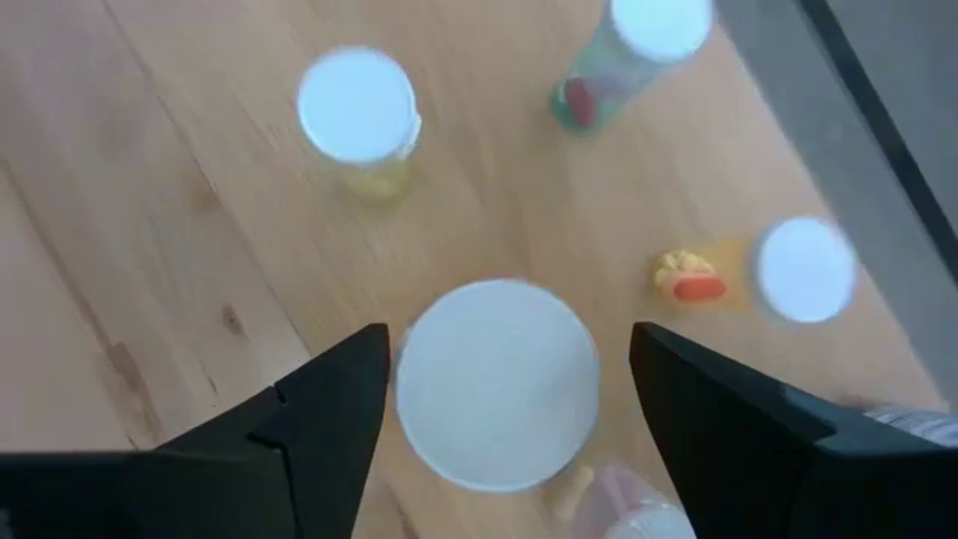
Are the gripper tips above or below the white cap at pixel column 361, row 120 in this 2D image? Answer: below
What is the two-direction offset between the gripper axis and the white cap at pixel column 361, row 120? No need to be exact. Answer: 0.04 m left / 0.05 m up
